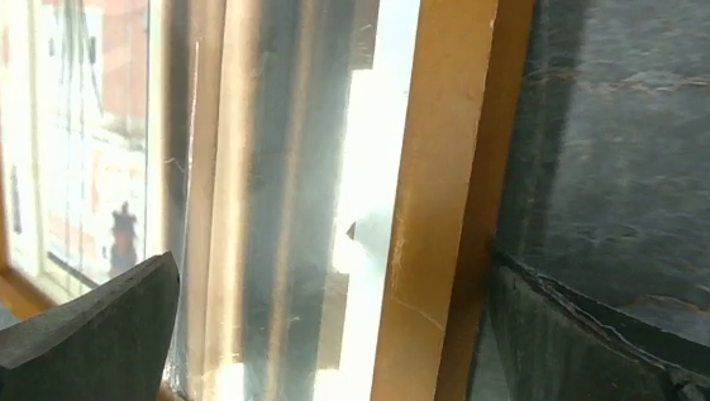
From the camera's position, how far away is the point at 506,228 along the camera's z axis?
5.93 inches

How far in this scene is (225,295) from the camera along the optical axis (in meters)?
0.215

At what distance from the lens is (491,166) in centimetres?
14.2

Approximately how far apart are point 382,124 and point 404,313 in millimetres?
55

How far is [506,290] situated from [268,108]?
0.332ft

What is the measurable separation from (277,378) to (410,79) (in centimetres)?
12.1

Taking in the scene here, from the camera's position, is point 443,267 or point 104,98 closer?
point 443,267

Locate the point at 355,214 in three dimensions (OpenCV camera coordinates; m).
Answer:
(0.000, 0.004, 0.171)

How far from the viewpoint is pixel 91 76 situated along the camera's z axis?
25.4 centimetres

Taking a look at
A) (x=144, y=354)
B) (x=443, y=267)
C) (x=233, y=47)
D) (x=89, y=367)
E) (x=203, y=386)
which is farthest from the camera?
(x=203, y=386)

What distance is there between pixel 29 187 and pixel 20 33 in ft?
0.283

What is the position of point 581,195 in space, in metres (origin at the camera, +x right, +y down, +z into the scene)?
(0.056, -0.001, 0.137)

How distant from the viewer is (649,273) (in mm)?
130

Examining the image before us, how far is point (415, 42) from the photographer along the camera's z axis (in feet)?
0.465

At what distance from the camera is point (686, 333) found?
0.419 feet

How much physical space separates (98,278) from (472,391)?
0.202 meters

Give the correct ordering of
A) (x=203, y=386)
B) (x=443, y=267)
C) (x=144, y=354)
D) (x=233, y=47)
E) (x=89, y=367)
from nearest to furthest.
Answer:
(x=89, y=367) < (x=144, y=354) < (x=443, y=267) < (x=233, y=47) < (x=203, y=386)

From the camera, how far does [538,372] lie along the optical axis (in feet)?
0.374

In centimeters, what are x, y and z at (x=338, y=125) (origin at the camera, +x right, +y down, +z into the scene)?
(-0.5, -2.3, 17.1)

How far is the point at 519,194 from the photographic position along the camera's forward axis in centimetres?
14.7

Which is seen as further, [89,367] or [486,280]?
[486,280]

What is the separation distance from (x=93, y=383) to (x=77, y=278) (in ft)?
0.716
